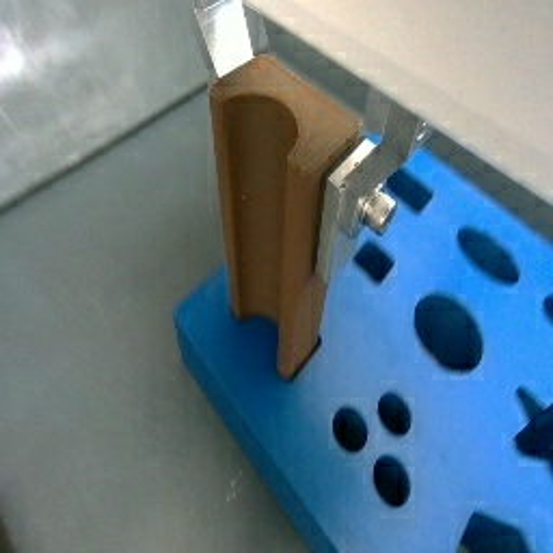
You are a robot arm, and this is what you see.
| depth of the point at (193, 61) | 0.384 metres |
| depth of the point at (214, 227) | 0.300 metres |
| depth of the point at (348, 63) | 0.082 metres |
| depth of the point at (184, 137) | 0.354 metres |
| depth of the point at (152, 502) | 0.200 metres |
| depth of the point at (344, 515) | 0.158 metres |
